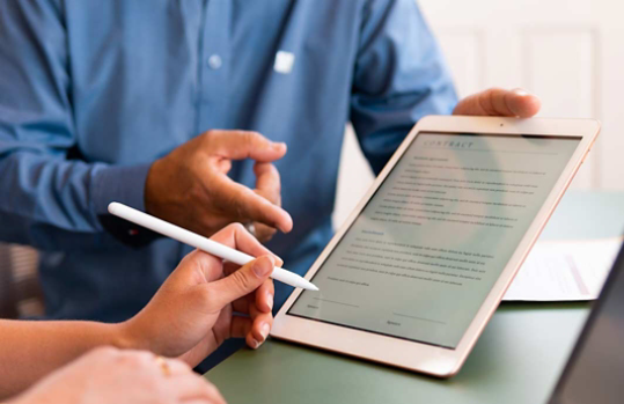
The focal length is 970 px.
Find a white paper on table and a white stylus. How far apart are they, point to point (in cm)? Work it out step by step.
White paper on table: at (564, 270), depth ~ 84.6 cm
White stylus: at (202, 242), depth ~ 72.5 cm
Difference in the image plane ~ 30.3 cm
Depth difference = 84.6 - 72.5 = 12.1 cm
Distance = sqrt(difference in the image plane**2 + depth difference**2) = sqrt(30.3**2 + 12.1**2) = 32.6 cm
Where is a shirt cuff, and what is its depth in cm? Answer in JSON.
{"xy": [118, 188], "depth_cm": 101.0}
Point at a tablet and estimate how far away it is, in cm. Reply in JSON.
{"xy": [438, 241], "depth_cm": 74.1}
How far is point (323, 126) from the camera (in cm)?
116.3
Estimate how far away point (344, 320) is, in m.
0.717
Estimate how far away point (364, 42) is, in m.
1.170
